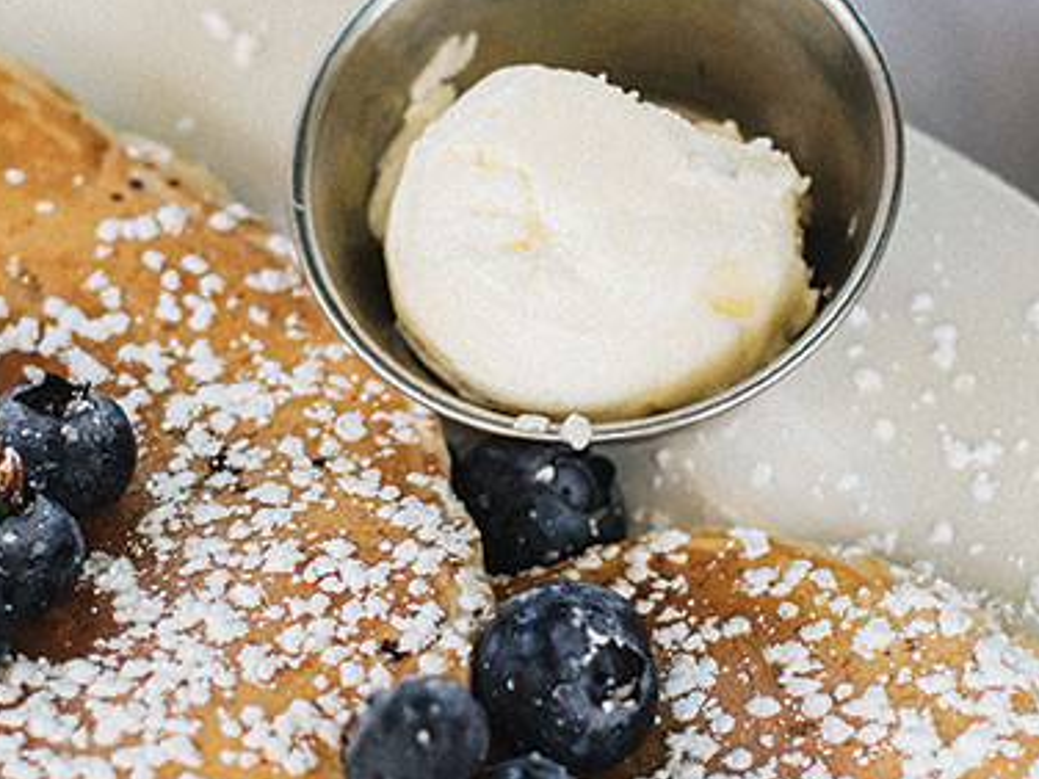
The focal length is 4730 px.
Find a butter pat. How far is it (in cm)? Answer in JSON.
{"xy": [592, 249], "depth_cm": 47.4}
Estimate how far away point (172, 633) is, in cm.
46.5
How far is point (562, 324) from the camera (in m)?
0.47
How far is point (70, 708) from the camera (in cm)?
45.8
